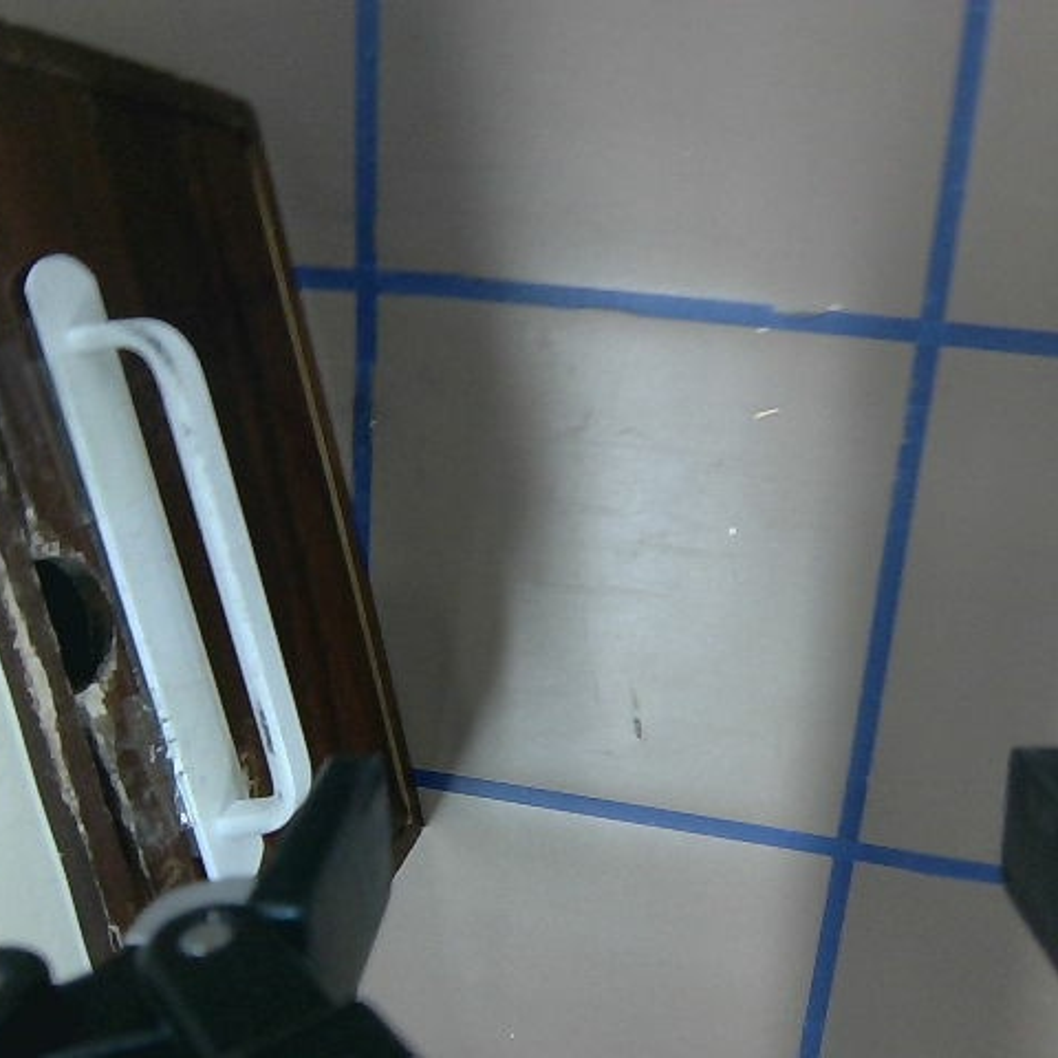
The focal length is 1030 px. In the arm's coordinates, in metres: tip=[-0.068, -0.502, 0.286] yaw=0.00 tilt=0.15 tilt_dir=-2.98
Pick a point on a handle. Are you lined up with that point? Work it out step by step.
Handle: at (80, 340)
Going straight down, the gripper lands at: (762, 463)
Error right in the image ≈ -0.185 m
Error up in the image ≈ 0.061 m
Image right, in the arm's axes = (cos(yaw), sin(yaw)) = (cos(0.00), sin(0.00)) = (1.000, 0.000)
Image up, in the arm's axes = (-sin(yaw), cos(yaw)) = (0.000, 1.000)
Move = error right * image right + error up * image up = -0.185 * (1.000, 0.000) + 0.061 * (0.000, 1.000) = (-0.185, 0.061) m
Target = tip + move = (-0.068, -0.502) + (-0.185, 0.061) = (-0.253, -0.441) m
Distance to move = sqrt((-0.185)^2 + 0.061^2) = 0.195 m
Lined up (within 0.02 m)? 0.195 >= 0.02, so no
